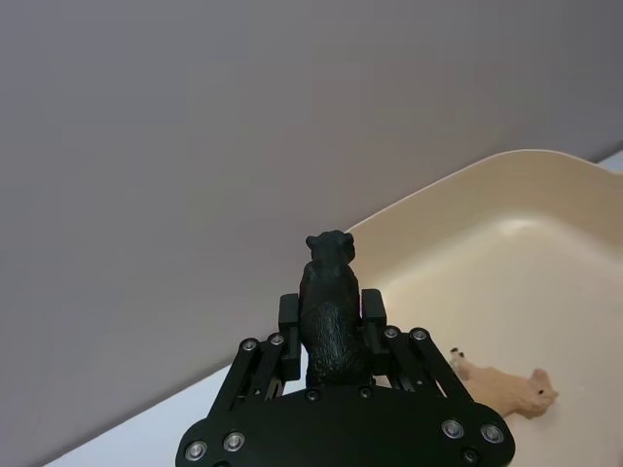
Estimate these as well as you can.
**Question:** Tell me the distance from the viewpoint to pixel column 349, row 17.
A. 24.0 centimeters
B. 12.7 centimeters
**Answer:** A. 24.0 centimeters

**Question:** How far is pixel column 54, row 32 from where the picture was taken?
A. 8.4 centimeters
B. 18.2 centimeters
**Answer:** B. 18.2 centimeters

**Question:** More than 41 centimeters between the camera and pixel column 33, row 346?
A. No
B. Yes
**Answer:** A. No

